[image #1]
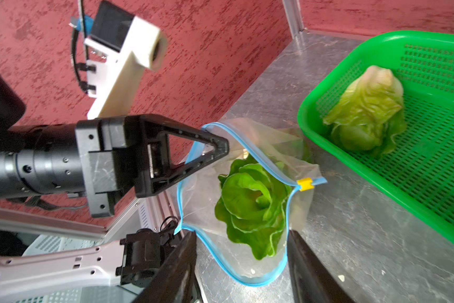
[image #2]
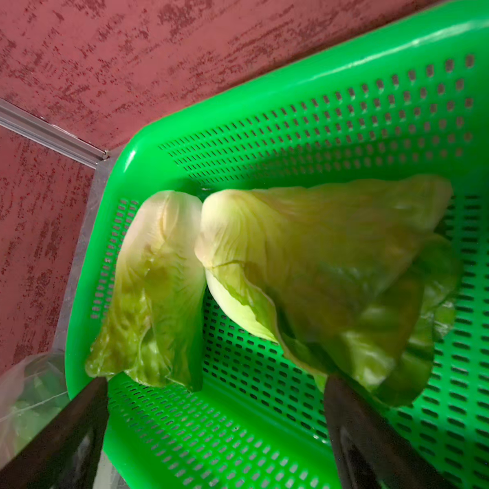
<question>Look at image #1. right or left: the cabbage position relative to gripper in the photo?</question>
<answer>Right.</answer>
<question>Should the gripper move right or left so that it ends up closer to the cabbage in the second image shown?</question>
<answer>Left.</answer>
